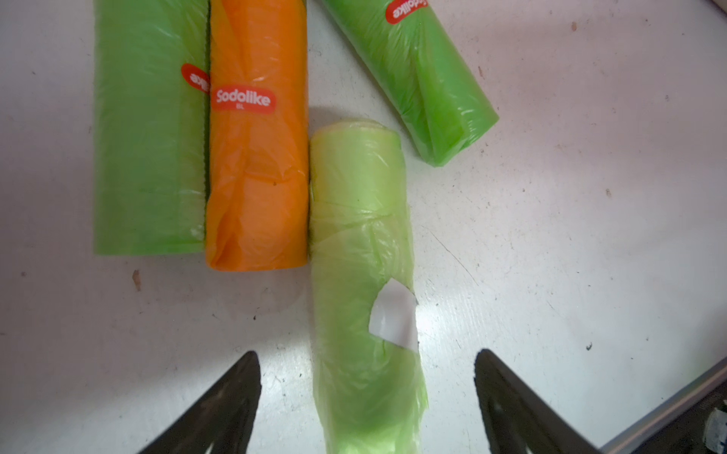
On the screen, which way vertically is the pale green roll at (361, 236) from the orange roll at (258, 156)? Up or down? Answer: down
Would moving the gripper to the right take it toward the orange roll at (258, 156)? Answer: no
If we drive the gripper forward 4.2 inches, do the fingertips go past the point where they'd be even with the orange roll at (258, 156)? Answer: yes
